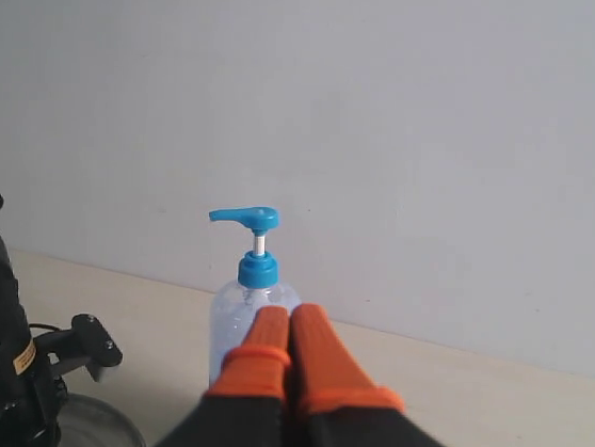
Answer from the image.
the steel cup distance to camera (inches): Not in the image.
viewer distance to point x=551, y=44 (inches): 21.8
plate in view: Y.
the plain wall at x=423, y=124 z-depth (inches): 24.8
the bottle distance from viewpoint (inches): 18.1
